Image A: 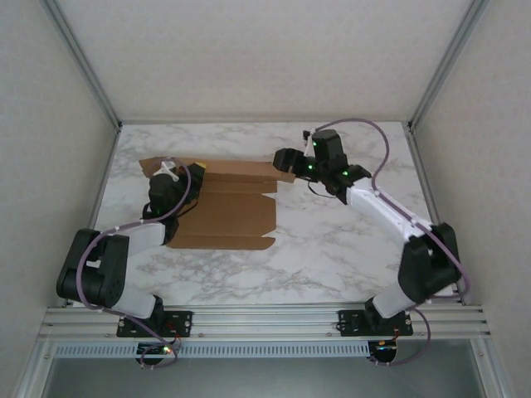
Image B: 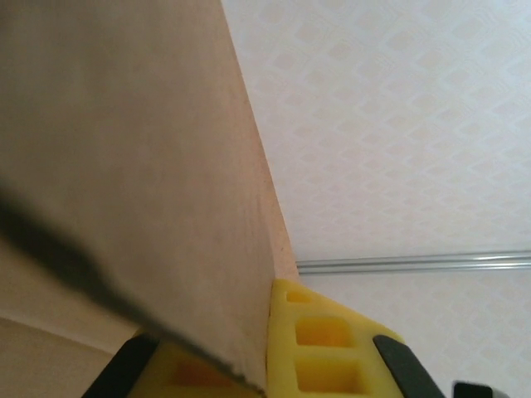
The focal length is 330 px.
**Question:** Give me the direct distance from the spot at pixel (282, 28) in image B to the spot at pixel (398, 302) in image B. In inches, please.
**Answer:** 28

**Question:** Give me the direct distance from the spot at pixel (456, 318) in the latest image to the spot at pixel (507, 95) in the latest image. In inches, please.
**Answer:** 22

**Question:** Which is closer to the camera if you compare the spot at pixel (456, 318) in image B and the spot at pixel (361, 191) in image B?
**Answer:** spot at pixel (361, 191) in image B

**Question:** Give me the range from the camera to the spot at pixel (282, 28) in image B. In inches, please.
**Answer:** 15

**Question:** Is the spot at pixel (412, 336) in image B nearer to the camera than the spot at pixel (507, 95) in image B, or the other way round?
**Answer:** spot at pixel (507, 95) in image B

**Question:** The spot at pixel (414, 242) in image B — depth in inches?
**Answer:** 31

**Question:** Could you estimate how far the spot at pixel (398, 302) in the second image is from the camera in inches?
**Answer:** 32

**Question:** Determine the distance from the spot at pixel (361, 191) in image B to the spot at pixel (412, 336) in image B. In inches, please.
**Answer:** 16

